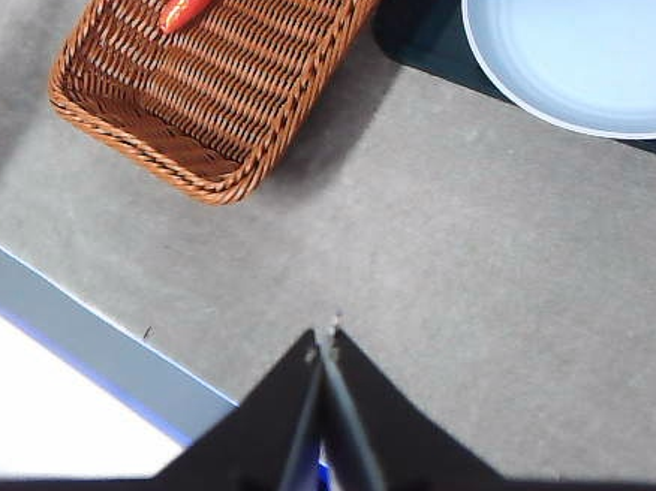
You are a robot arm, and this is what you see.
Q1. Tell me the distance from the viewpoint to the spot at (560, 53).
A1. 39.3 cm

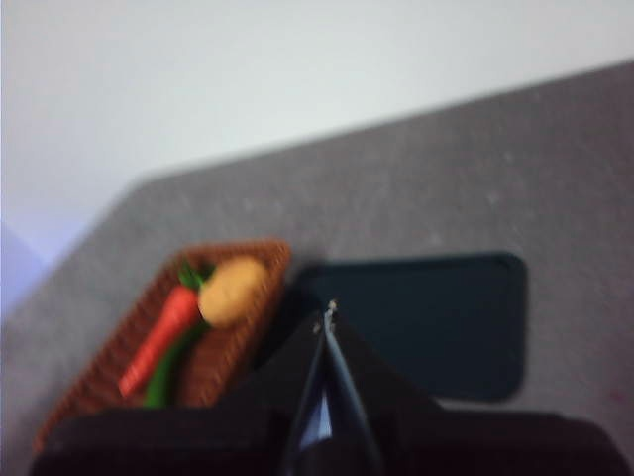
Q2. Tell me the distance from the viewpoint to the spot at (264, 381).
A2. 8.8 cm

